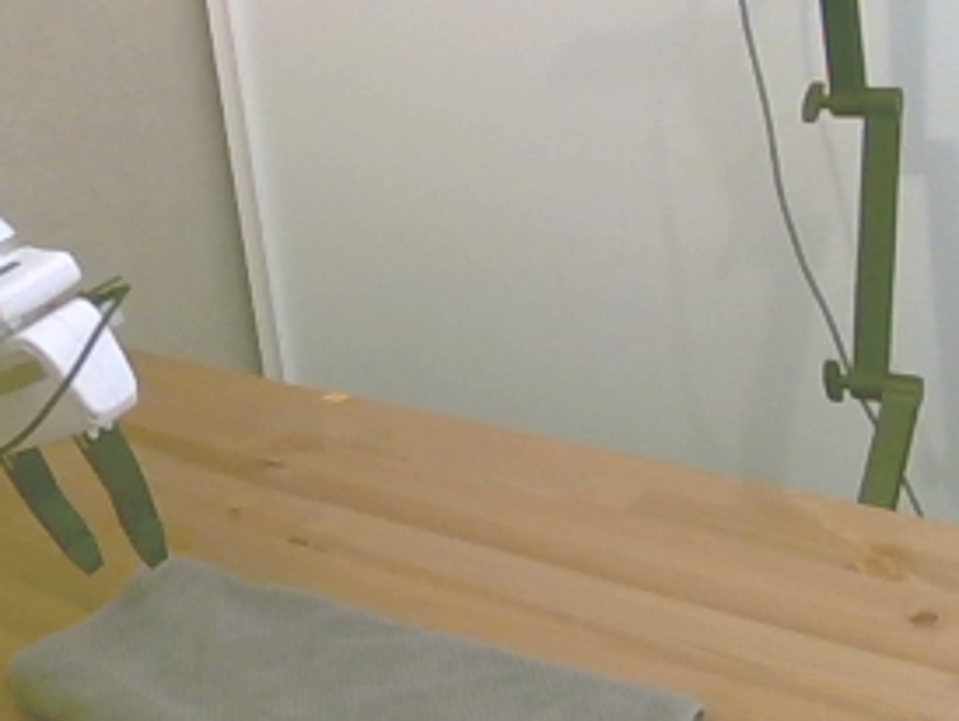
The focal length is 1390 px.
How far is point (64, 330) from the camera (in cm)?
83.6
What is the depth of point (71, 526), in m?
0.949
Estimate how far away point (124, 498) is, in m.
0.875
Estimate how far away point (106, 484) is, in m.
0.872
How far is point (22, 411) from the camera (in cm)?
89.0
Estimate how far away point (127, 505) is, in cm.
87.6
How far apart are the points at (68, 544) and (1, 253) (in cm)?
21.1
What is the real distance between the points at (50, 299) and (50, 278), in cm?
1.5
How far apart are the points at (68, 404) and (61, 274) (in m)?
0.079
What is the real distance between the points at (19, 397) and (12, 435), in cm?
4.4
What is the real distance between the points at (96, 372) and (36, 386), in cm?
5.2
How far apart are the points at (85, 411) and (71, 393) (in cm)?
1.4
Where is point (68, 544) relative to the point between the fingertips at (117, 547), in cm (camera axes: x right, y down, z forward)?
-3.7, 0.3, 2.2
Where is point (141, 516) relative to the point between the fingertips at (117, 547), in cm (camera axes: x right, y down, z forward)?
2.1, -3.0, -4.0
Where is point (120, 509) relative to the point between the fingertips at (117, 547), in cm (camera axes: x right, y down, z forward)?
0.9, -3.7, -4.8
